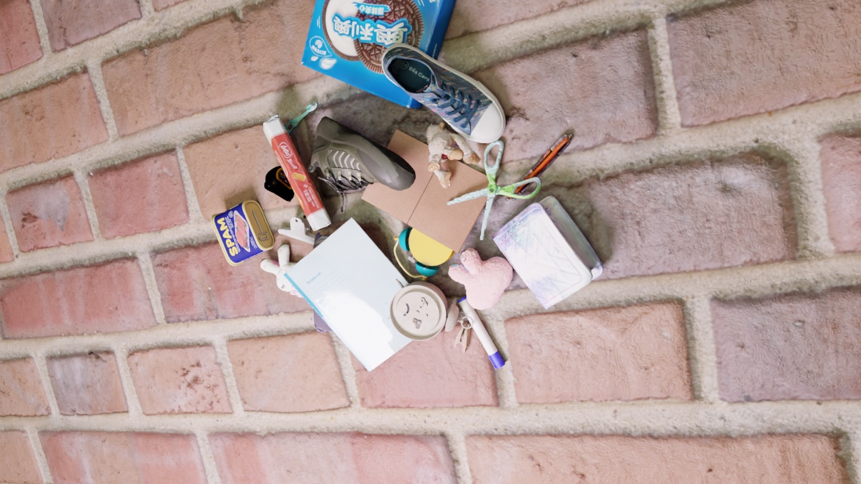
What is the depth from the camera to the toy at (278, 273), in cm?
126.4
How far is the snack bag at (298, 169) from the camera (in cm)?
117.5
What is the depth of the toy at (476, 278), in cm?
107.6
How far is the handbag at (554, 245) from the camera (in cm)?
102.1
